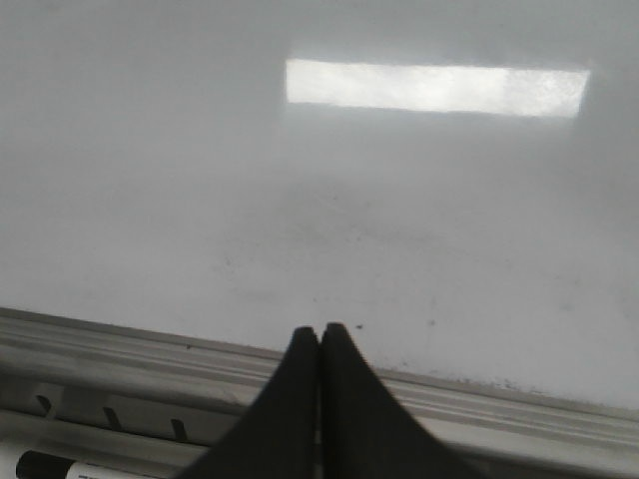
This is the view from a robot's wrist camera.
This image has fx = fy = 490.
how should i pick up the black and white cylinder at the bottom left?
grip it gently around its barrel and lift it clear of the metal edge so it doesn't roll away.
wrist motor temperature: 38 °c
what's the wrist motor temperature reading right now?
38 °c
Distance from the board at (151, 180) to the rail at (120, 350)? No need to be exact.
about 6 cm
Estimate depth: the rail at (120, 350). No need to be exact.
about 17 cm
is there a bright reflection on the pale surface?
yes, there's a bright patch of light reflected near the top.
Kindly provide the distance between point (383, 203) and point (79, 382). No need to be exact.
about 12 cm
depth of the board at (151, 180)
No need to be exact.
about 19 cm
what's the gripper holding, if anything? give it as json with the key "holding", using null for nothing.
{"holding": null}
